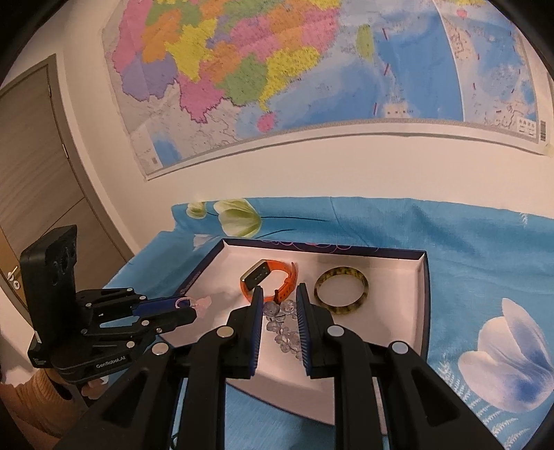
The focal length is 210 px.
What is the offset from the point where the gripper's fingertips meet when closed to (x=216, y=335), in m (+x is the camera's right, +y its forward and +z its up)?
(-0.025, -0.055, -0.001)

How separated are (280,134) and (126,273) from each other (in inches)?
17.95

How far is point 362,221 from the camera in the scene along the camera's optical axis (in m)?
0.284

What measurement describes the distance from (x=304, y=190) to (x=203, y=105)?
24.4 centimetres

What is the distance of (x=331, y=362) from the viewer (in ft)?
0.214

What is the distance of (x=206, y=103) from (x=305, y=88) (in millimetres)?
190

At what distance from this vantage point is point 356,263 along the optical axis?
243 mm

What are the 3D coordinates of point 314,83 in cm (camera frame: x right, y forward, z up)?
(4.7, 21.7, 20.0)

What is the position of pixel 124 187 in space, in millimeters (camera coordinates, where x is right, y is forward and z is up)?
(-680, 739, 230)

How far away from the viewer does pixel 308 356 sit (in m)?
0.070

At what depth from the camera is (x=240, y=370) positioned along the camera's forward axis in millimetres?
65

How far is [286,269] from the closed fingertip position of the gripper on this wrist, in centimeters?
14.3

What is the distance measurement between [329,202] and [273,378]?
0.248 meters

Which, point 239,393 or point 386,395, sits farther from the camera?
point 239,393

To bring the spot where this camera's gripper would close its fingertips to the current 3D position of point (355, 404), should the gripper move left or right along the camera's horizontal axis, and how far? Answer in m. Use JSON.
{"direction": "right", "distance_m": 0.020}

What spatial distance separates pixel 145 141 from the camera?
46.1 centimetres

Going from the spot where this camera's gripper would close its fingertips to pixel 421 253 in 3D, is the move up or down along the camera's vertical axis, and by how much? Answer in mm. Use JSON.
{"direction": "up", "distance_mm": 21}

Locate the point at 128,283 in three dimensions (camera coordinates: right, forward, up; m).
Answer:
(-0.329, 0.374, -0.096)

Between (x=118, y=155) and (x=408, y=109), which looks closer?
(x=408, y=109)

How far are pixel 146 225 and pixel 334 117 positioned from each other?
0.913 meters

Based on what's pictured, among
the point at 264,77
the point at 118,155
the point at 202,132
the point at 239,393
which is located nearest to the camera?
the point at 239,393

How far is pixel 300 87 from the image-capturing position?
0.752ft

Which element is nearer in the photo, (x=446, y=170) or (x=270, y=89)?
(x=446, y=170)

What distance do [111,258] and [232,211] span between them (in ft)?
3.840

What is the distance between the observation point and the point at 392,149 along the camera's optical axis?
226 mm

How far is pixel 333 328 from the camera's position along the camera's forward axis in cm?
7.8

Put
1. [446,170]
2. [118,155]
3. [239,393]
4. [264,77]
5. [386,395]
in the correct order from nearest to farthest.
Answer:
[386,395], [239,393], [446,170], [264,77], [118,155]
